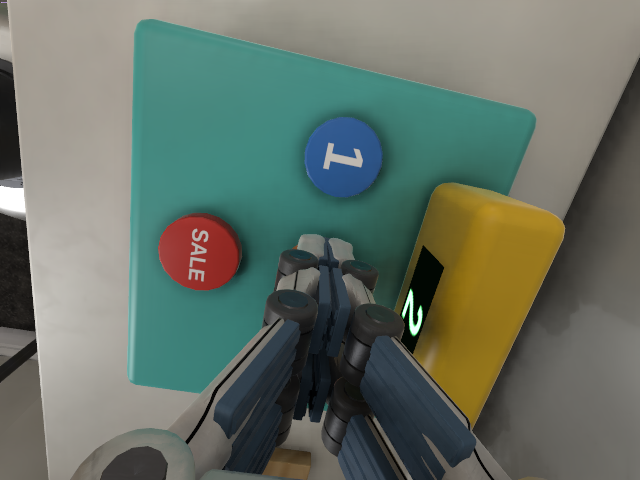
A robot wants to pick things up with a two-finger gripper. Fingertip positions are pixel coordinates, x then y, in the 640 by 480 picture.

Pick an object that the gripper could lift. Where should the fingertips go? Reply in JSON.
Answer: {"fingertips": [[301, 201], [386, 107]]}

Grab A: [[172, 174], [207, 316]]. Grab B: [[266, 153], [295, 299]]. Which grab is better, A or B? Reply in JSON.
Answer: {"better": "A", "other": "misses"}

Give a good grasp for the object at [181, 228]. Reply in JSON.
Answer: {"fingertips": [[151, 209], [251, 285]]}

